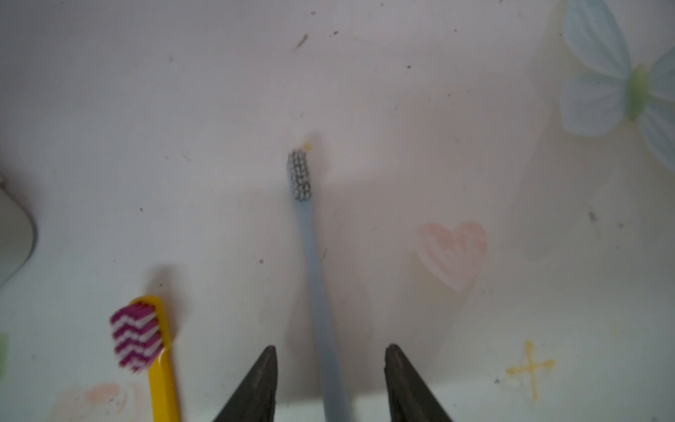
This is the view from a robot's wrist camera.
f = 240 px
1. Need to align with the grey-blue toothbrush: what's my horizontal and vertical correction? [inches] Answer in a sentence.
To face the grey-blue toothbrush head-on, the hand should translate 0.1 in right and 1.1 in down.
